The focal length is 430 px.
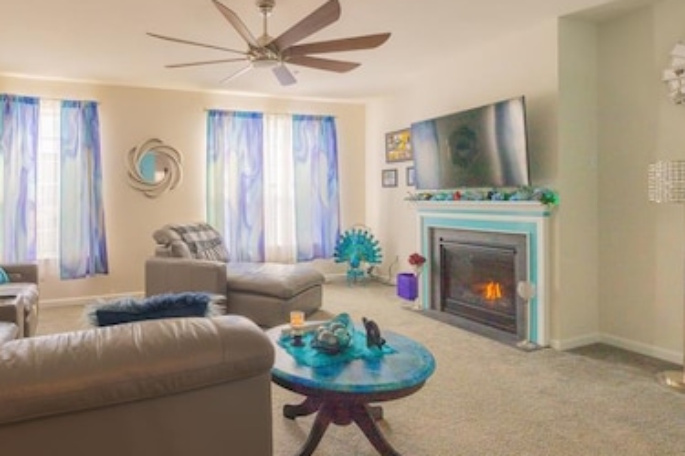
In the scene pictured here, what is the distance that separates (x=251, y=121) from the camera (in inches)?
215

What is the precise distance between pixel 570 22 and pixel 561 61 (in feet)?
1.06

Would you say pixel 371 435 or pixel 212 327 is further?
pixel 371 435

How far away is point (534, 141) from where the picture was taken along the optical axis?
13.0 feet

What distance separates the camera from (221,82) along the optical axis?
4.75 metres

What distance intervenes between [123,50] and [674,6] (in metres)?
4.19

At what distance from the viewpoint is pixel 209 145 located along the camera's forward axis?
204 inches

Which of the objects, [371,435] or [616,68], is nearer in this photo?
[371,435]

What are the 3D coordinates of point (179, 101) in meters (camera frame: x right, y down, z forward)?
(-2.04, -1.57, 5.01)

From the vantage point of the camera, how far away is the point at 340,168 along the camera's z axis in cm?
633

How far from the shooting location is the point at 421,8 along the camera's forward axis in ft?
10.9

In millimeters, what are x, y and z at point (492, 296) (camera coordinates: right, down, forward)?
(1259, 609, 4338)

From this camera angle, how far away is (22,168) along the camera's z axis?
4009 millimetres

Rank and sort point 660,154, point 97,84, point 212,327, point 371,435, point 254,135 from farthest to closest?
1. point 254,135
2. point 97,84
3. point 660,154
4. point 371,435
5. point 212,327

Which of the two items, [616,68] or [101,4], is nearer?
[101,4]

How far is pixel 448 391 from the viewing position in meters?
2.90

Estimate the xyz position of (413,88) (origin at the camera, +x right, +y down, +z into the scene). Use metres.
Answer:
(0.73, -1.63, 5.30)

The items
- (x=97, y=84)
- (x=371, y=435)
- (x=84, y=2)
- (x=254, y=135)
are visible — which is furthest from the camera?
(x=254, y=135)

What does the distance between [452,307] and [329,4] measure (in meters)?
3.34

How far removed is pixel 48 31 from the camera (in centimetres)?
298

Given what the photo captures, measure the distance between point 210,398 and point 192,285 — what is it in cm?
282

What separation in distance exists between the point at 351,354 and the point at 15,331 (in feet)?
6.68

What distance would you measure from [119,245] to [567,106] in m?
4.55
